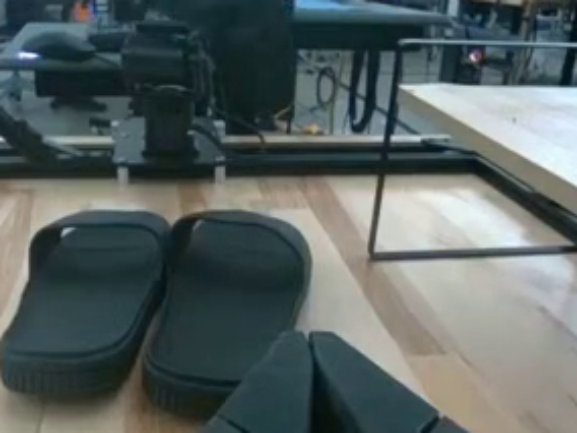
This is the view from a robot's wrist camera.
Hey, which is nearer the camera, the surface at (299, 151) or the surface at (291, 322)?
Answer:
The surface at (291, 322)
Hey, which is nearer the camera, the surface at (212, 80) or the surface at (389, 368)?
Answer:
The surface at (389, 368)
Hey, which is nearer the camera, the surface at (482, 285) or the surface at (291, 186)?
Answer:
The surface at (482, 285)
